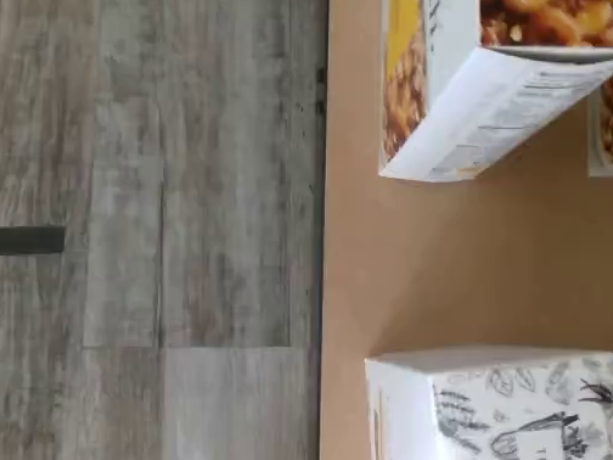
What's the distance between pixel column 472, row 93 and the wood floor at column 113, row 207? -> approximately 0.296 metres
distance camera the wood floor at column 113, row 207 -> approximately 0.499 metres
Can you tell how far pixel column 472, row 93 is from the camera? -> approximately 0.279 metres
